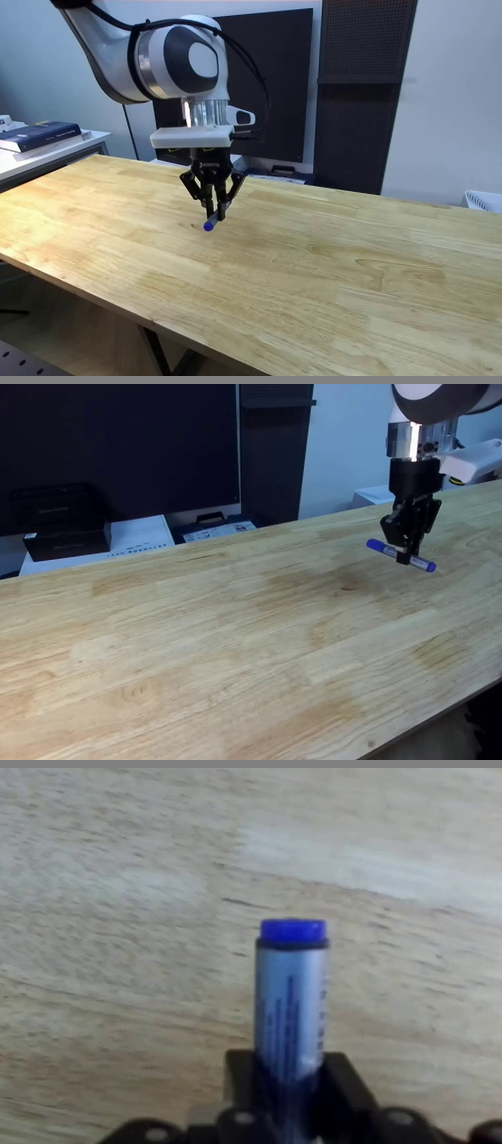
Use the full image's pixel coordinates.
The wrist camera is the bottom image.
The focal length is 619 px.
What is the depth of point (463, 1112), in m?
0.23
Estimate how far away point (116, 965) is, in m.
0.23
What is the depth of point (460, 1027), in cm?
23.1
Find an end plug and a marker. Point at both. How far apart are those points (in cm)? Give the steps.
End plug: at (293, 932), depth: about 15.5 cm
Marker: at (290, 1012), depth: about 15.6 cm
Gap in the image plane: about 2.0 cm
Depth gap = 15.6 - 15.5 = 0.1 cm
Total distance = sqrt(gap in the image plane^2 + depth gap^2) = sqrt(2.0^2 + 0.1^2) = 2.0 cm
